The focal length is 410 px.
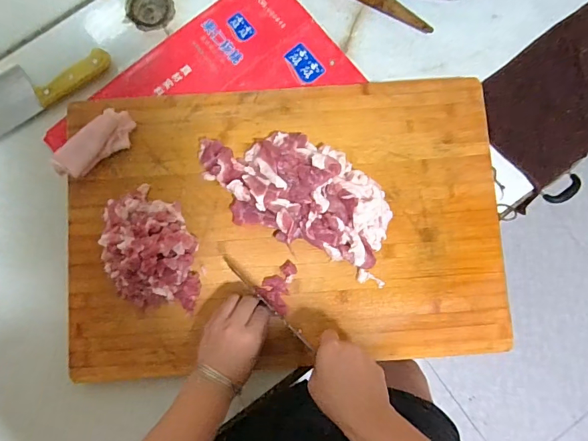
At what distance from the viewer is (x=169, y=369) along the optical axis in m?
0.526

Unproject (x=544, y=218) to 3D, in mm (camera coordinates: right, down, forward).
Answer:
(758, -5, 1285)

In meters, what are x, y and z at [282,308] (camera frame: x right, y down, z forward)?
(-0.016, 0.113, 0.532)

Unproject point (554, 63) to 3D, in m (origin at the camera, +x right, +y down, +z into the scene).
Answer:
(0.383, -0.231, 0.626)

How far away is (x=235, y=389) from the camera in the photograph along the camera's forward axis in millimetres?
460

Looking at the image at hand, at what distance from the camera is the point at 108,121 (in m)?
0.534

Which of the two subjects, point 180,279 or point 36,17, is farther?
point 36,17

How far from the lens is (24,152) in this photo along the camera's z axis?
0.566 m

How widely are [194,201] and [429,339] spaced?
0.355 m

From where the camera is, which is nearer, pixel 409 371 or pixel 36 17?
pixel 36 17

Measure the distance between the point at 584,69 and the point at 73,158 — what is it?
0.728 meters

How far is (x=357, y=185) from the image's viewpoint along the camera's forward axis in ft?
1.746

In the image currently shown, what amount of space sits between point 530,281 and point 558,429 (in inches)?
17.11

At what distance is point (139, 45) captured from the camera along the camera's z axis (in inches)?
23.33

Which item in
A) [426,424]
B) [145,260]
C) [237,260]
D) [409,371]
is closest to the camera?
[145,260]

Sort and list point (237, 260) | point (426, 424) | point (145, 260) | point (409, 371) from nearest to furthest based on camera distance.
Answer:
point (145, 260) → point (237, 260) → point (426, 424) → point (409, 371)

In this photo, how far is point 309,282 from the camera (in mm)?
536

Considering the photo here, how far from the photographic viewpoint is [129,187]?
0.542m

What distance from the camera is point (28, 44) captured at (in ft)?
1.920

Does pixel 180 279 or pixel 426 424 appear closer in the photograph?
pixel 180 279

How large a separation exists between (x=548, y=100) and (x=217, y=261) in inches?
20.92

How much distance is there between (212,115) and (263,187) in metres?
0.130

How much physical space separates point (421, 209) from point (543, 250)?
936mm
